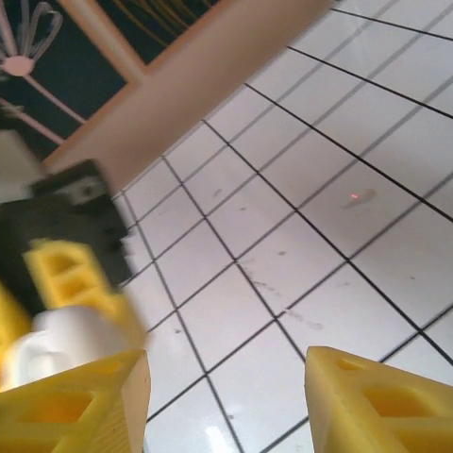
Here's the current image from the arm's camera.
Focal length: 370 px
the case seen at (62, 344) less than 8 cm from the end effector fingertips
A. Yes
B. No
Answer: A
